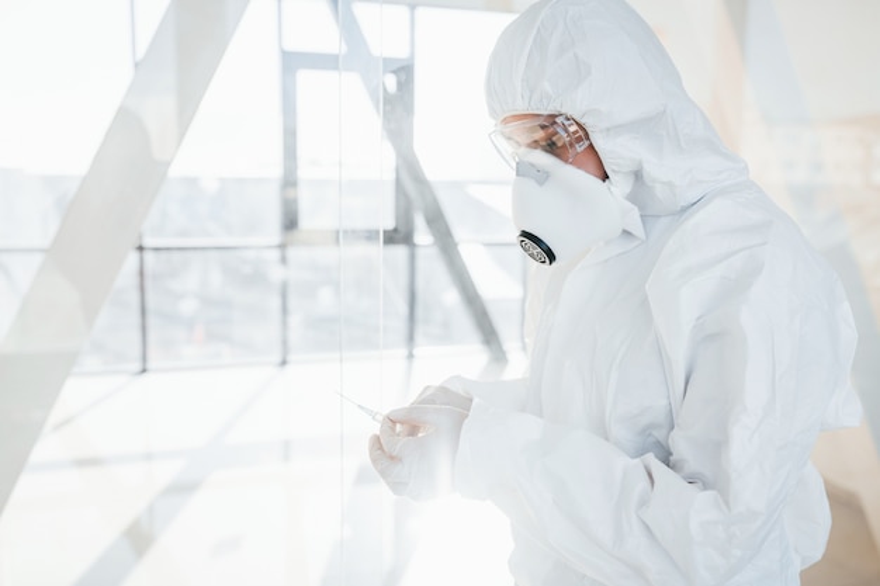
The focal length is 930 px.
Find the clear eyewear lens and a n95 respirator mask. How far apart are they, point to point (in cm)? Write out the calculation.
Clear eyewear lens: pixel (540, 138), depth ≈ 94.7 cm
N95 respirator mask: pixel (561, 208), depth ≈ 93.6 cm
Gap across the image ≈ 7.5 cm
Depth gap = 94.7 − 93.6 = 1.1 cm
Total distance = √(gap across the image² + depth gap²) = √(7.5² + 1.1²) = 7.6 cm
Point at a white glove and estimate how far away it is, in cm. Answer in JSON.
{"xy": [418, 450], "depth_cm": 98.9}
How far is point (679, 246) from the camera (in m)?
0.897
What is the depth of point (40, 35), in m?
1.160
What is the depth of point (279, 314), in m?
1.427
